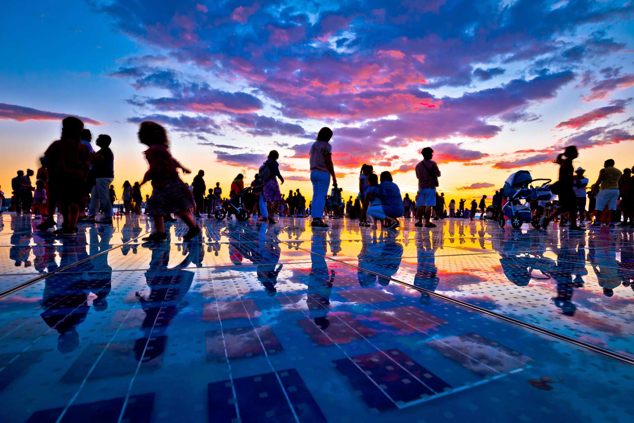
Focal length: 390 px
Q1. What's the straight distance from the surface at column 155, row 138 over to the silhouetted person seen at column 165, row 182?
(a) 0.28 metres (b) 0.48 metres
A1. (b)

Q2. From the camera's point of view, which is nearer: the surface at column 324, row 153 or the silhouetted person seen at column 165, row 182?
(a) the surface at column 324, row 153 (b) the silhouetted person seen at column 165, row 182
A2. (b)

Q3. what depth is the surface at column 155, row 138 at
(a) 4.14 metres (b) 2.04 metres
A3. (a)

Q4. please estimate depth for the surface at column 56, row 161
(a) 4.44 metres (b) 9.46 metres
A4. (a)

Q5. Can you estimate how far the surface at column 71, row 153 is from the surface at column 56, row 161?
(a) 0.05 metres (b) 0.18 metres (c) 0.10 metres (d) 0.33 metres
A5. (b)

Q6. Tell me if the surface at column 71, row 153 is beyond 10 metres from the camera.
(a) Yes (b) No
A6. (b)

